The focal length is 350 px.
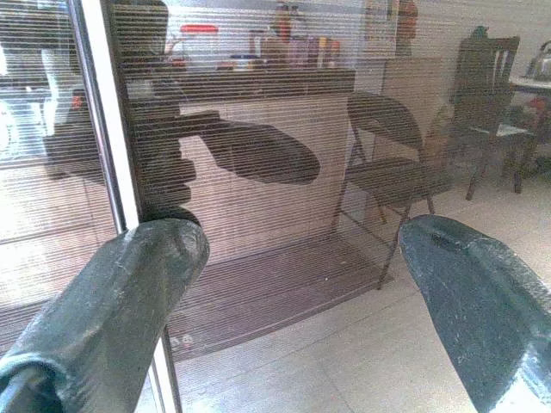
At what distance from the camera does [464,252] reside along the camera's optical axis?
2.79 inches

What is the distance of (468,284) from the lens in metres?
0.069

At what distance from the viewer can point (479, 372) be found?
72 mm

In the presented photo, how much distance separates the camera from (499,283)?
6.3 centimetres

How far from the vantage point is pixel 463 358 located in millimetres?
76

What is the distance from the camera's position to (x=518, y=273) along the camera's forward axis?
66 mm

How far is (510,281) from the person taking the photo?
0.208 feet

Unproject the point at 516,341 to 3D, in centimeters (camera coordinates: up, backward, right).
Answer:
(-2.4, -5.9, 4.2)

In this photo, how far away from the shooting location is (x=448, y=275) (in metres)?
0.077

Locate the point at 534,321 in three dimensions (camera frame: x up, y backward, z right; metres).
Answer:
(-0.019, -0.055, 0.042)

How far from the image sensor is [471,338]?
0.071 meters
